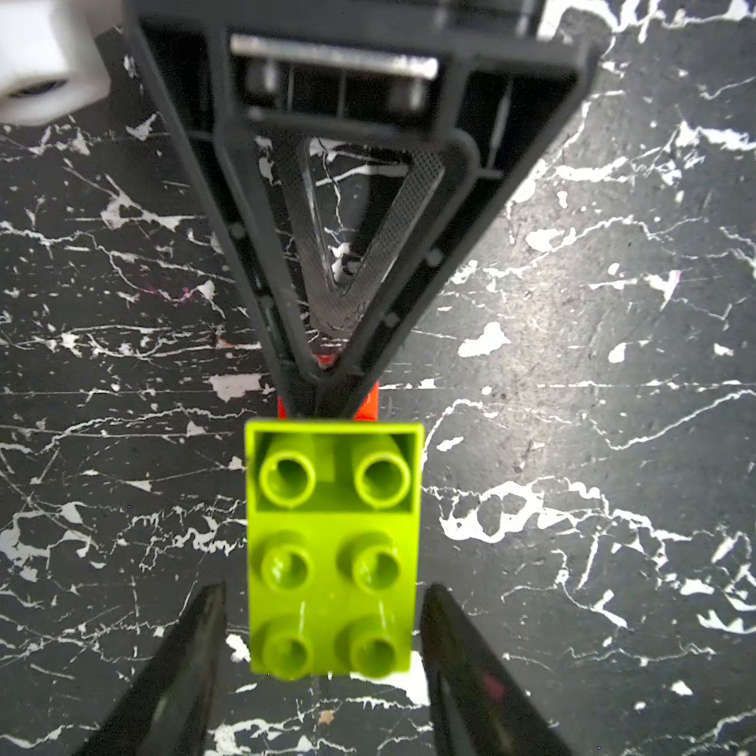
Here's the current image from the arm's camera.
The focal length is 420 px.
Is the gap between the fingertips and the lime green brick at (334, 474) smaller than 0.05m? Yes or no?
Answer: Yes
